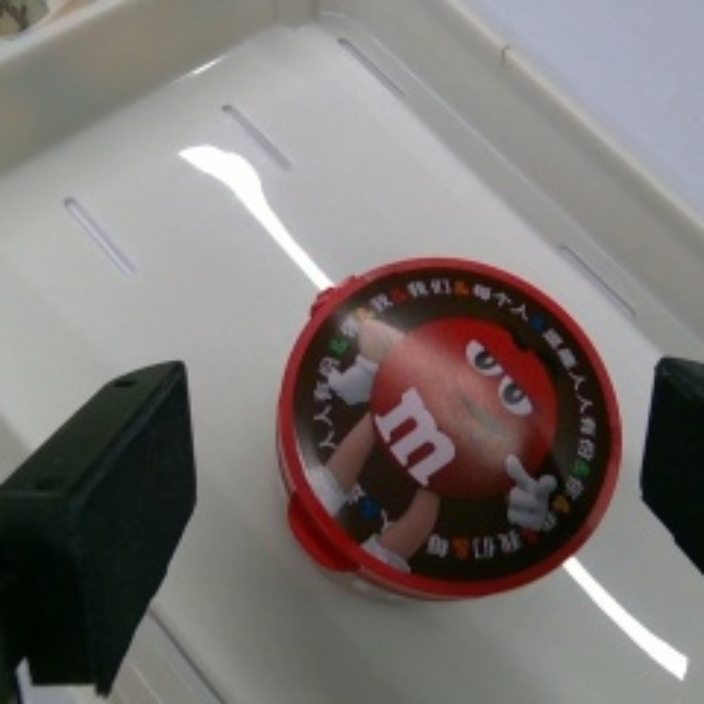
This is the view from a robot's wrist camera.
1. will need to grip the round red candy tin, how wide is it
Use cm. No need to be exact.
approx. 6 centimeters
